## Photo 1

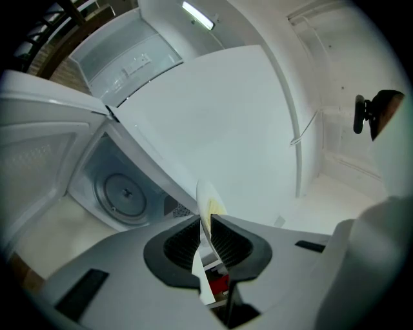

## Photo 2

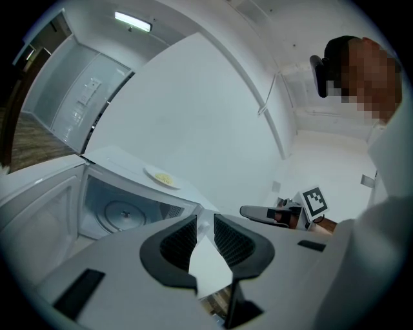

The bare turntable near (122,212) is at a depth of 294 millimetres.
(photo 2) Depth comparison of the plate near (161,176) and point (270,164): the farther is point (270,164).
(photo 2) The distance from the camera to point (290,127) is 1464 millimetres.
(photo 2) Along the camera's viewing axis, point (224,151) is 832 millimetres out.
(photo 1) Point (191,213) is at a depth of 265 millimetres.
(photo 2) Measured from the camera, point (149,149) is 535 millimetres away.
